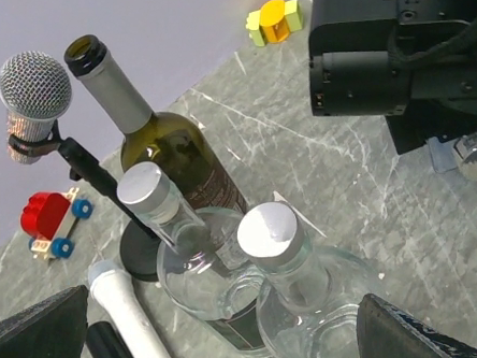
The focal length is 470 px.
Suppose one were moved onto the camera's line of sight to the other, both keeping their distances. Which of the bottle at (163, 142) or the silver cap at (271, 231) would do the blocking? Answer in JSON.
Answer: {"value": "the silver cap"}
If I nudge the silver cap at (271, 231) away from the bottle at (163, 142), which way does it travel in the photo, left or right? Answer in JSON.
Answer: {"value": "right"}
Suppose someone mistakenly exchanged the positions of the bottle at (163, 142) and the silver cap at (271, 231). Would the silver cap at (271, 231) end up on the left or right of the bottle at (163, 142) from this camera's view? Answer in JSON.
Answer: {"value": "left"}
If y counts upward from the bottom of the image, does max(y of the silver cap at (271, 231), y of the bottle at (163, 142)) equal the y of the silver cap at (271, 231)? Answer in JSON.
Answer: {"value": "no"}
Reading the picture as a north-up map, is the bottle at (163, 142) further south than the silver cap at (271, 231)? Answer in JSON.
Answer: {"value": "no"}
